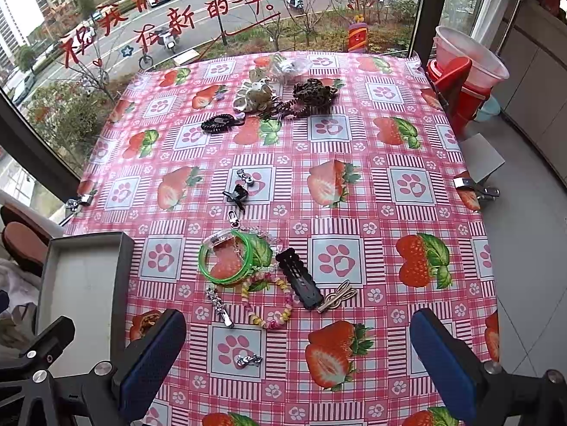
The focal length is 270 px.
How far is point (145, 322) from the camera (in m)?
0.315
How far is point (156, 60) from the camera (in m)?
0.606
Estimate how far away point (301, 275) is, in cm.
34.0
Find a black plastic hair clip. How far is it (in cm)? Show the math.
Location: (288, 259)
Edges: (282, 251), (316, 306)
Size in pixels = √((316 − 282)² + (306 − 251)²) = 65 px
True size ≈ 8.3 cm
Distance from the camera = focal length × true size ÷ size in pixels = 270 × 8.3 ÷ 65 = 34.5 cm
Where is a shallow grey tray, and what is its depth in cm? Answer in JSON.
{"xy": [84, 287], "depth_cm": 34.0}
